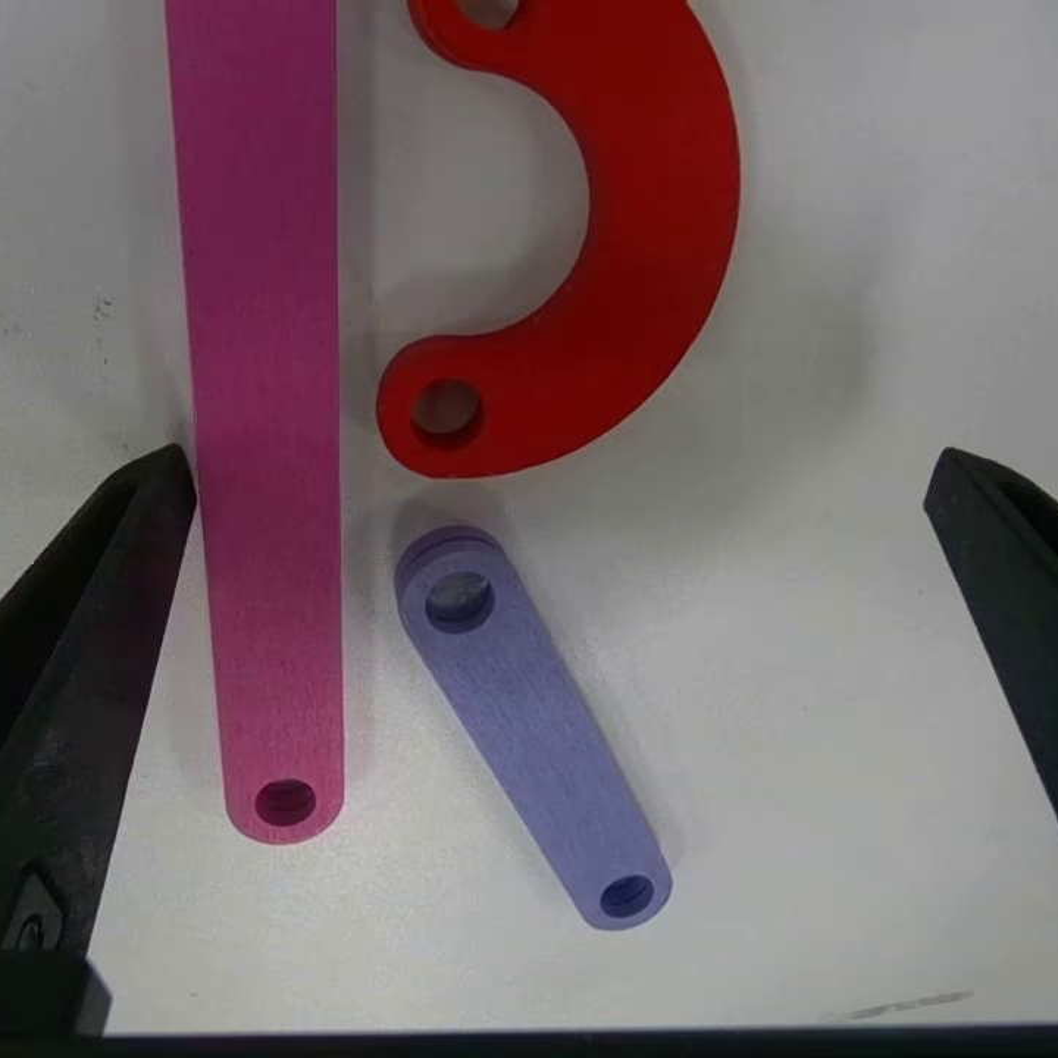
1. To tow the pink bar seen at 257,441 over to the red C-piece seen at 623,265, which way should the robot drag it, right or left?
Right
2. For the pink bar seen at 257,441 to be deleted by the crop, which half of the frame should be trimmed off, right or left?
Left
